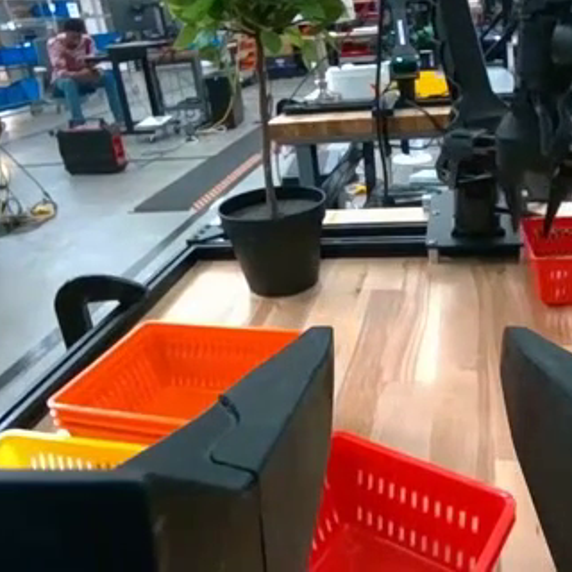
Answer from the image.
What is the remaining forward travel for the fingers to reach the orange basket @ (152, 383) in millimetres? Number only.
301
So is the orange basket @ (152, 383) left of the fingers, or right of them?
left
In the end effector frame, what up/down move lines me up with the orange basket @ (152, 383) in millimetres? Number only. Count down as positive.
198
